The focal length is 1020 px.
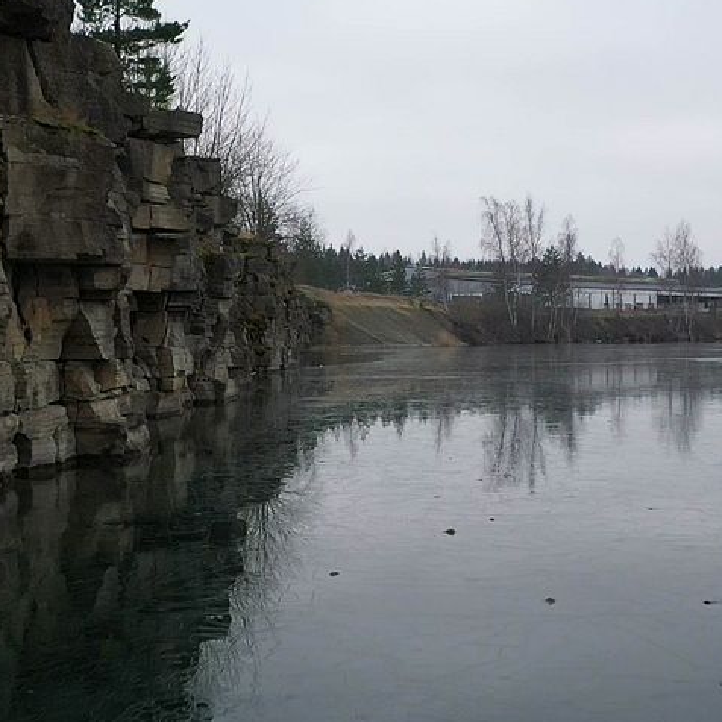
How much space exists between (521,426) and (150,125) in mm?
12702

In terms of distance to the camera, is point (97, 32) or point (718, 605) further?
point (97, 32)

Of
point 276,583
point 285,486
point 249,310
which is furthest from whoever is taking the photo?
point 249,310

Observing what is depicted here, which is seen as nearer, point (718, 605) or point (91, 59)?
point (718, 605)

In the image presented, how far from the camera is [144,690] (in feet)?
30.3

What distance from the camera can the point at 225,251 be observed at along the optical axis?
40.2 meters

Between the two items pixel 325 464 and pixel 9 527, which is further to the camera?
pixel 325 464

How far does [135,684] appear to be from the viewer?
938 cm

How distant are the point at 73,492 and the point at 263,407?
55.8ft

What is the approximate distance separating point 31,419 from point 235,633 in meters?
10.4

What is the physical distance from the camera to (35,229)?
63.0 ft

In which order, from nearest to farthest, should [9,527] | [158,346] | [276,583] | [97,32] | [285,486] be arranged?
[276,583] < [9,527] < [285,486] < [158,346] < [97,32]

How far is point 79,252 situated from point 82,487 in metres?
4.51

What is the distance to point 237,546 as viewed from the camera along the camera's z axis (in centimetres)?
1462

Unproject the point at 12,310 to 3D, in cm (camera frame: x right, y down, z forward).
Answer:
(-652, -95, 1920)

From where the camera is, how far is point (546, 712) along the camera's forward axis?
338 inches

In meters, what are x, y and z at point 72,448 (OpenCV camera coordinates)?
(-6.01, 1.81, 21.30)

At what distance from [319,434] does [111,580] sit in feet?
46.8

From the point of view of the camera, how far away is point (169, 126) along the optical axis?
26.7 m

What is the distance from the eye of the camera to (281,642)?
10.4 m

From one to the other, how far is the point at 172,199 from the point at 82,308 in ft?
24.8

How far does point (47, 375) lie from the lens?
20.4 metres

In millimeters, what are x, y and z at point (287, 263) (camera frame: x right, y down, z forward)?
(-4653, -6188, 64725)
